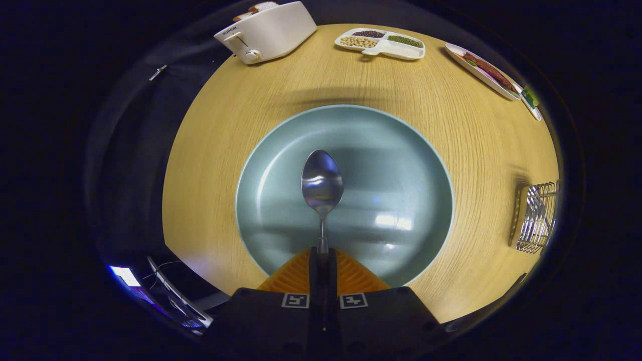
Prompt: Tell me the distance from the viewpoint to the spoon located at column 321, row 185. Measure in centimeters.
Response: 14.6 centimeters

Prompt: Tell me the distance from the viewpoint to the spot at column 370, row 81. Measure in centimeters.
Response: 16.8 centimeters

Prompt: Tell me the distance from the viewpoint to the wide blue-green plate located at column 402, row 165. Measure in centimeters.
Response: 14.1 centimeters

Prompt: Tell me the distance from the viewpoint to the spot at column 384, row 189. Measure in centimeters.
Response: 14.4 centimeters

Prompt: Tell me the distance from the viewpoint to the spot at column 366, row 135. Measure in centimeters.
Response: 15.1 centimeters

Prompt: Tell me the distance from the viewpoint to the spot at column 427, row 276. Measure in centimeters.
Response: 12.7 centimeters

